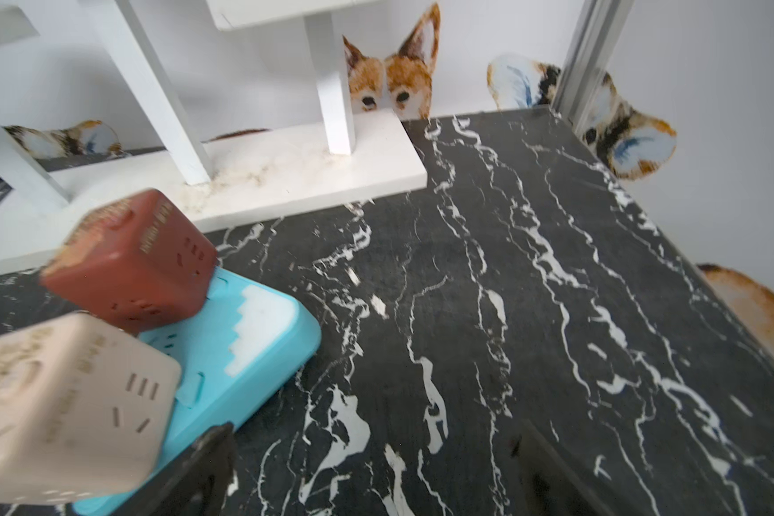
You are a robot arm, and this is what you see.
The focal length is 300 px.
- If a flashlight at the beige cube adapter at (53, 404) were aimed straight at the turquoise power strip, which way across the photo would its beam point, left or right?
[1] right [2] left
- 1
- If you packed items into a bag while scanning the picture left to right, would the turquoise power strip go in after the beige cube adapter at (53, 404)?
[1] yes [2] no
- 1
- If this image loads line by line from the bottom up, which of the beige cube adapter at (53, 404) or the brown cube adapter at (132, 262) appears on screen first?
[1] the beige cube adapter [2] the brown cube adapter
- 1
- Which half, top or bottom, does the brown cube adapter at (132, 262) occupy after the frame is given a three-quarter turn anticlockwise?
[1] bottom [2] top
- 2
